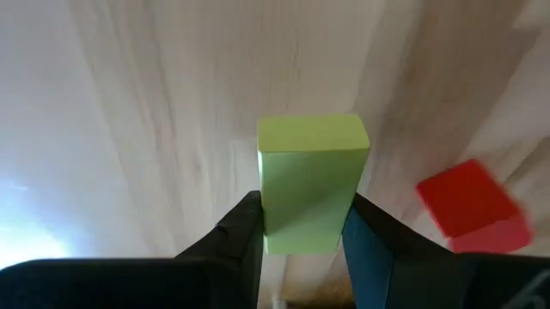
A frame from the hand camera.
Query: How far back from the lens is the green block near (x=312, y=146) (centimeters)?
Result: 7.2 cm.
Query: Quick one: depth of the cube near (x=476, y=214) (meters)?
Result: 0.106 m.
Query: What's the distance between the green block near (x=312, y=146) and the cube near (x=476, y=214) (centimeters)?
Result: 8.0 cm.
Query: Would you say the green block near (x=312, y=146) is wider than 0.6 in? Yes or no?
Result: Yes.
